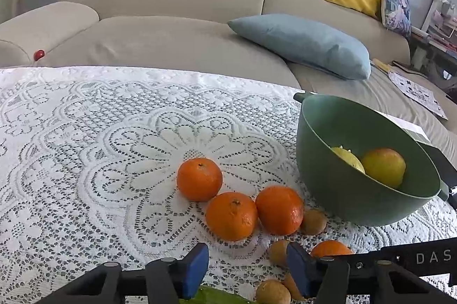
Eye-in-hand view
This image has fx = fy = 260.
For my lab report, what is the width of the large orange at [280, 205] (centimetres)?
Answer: The large orange at [280, 205]: about 4.1 centimetres.
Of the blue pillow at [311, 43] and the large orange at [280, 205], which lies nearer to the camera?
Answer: The large orange, by the look of it.
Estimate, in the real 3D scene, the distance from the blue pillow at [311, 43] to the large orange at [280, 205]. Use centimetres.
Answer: I'd say 62.9 centimetres.
